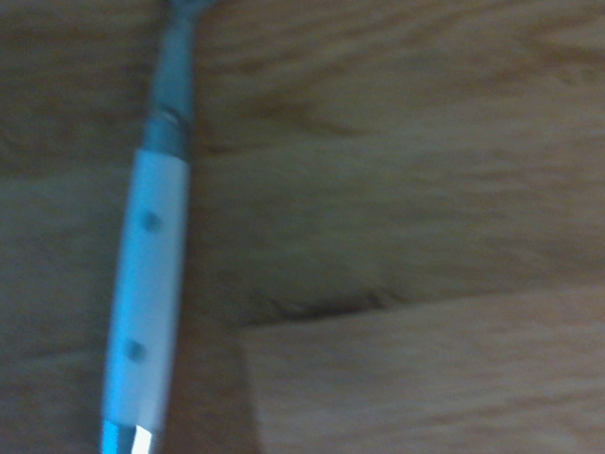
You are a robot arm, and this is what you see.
How far is the point at <284, 360> away from the spoon @ <146, 305>? Use inches. No need to be exact. -> 2
I need the actual distance from the point at <557, 57> to the point at <449, 329>, not the on-screen one. Use inches. No need to be exact. -> 4
In three-dimensional space, how far apart are the point at <265, 80> and the point at <129, 169>? Use inches. No need to be exact. -> 2
how far apart the point at <111, 278> and the point at <34, 22>
Use inches. No need to be exact. -> 3
